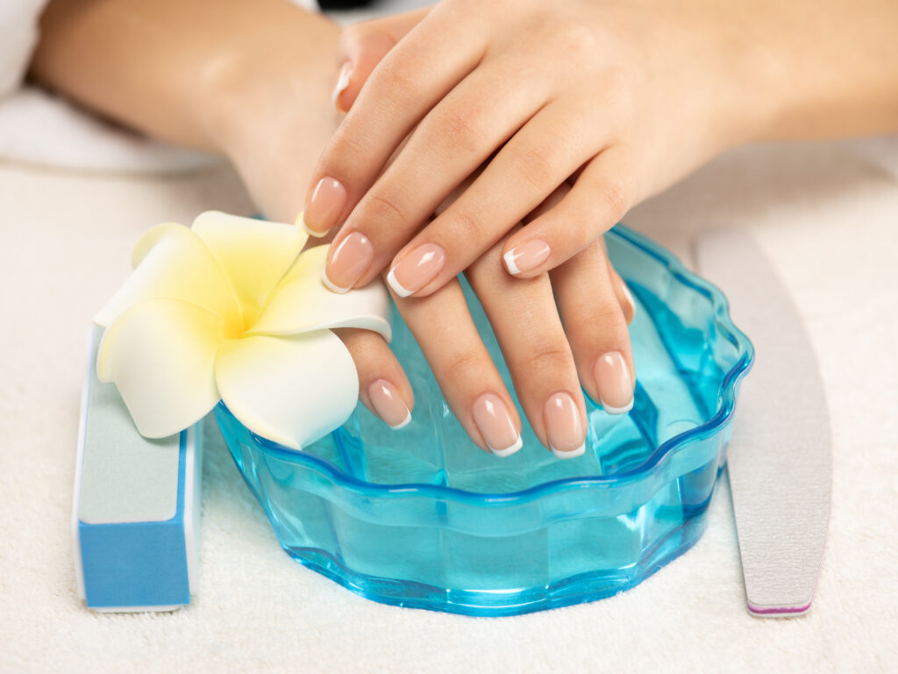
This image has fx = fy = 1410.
### Can you estimate how long the frangipani blossom at <234, 330> is? Give it in cm. Reply in plain English.
The span of the frangipani blossom at <234, 330> along its longest direction is 7.5 centimetres.

### To grasp the nail file at <773, 433>, what opening width is needed? Give it in cm. Reply in plain English.
Edge to edge, the nail file at <773, 433> spans 2.8 centimetres.

### Tell me how far into the scene the blue buffer block at <134, 506> sits, measured from the camera. Give it in cm. Reply in plain English.
From where the picture was taken, the blue buffer block at <134, 506> is about 35.2 centimetres away.

### Of the nail file at <773, 433> and the blue plastic dish at <528, 495>, which sits deeper in the scene? Reply in plain English.
Of the nail file at <773, 433> and the blue plastic dish at <528, 495>, the one sitting further away is the nail file.

### depth from camera for the frangipani blossom at <234, 330>
Give it in cm. Reply in plain English.
Along the camera's viewing axis, the frangipani blossom at <234, 330> is 37.6 centimetres out.

